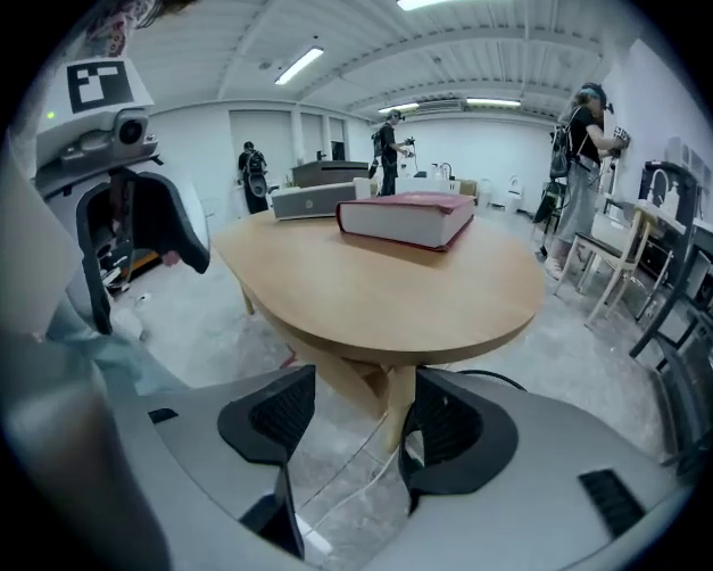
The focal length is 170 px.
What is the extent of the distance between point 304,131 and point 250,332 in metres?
4.991

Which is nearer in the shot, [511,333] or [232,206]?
[511,333]

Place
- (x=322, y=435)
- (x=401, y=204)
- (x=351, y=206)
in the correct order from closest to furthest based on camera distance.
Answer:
(x=401, y=204), (x=351, y=206), (x=322, y=435)

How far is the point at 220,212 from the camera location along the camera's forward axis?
9.125 feet

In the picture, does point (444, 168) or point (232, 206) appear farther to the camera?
point (232, 206)

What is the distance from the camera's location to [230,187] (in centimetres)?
275.8

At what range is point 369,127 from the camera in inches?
169.76

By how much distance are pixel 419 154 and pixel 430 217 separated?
5.741 m

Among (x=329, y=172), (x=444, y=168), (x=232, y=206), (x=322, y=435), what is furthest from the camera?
(x=232, y=206)

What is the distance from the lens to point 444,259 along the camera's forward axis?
0.170 meters

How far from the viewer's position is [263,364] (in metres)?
0.569

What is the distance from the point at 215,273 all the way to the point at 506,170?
5943 millimetres

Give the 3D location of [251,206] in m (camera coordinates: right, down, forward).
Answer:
(-2.044, -1.535, 2.898)

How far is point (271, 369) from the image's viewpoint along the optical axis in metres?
0.553

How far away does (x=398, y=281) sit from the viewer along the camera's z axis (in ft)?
0.472

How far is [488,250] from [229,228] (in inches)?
30.17

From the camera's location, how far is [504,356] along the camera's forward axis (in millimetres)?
469

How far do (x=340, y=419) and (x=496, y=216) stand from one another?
3.836m

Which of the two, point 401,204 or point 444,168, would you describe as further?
point 444,168

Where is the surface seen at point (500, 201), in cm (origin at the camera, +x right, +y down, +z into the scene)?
(376.4, -221.4, 339.8)

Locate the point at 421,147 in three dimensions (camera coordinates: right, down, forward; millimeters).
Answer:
(1836, -4012, 3980)

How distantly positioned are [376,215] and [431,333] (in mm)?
176

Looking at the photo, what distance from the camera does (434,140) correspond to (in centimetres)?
366.0
